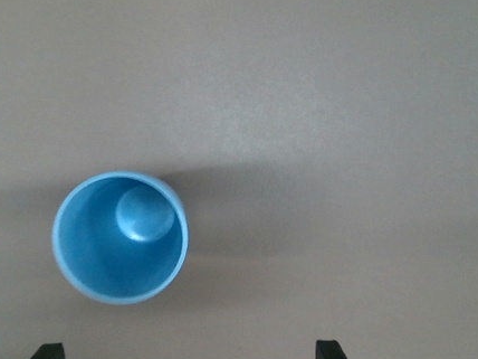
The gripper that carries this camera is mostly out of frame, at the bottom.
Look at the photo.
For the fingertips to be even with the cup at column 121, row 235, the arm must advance 194 mm.
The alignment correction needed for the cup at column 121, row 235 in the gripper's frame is 68 mm left and 3 mm up.
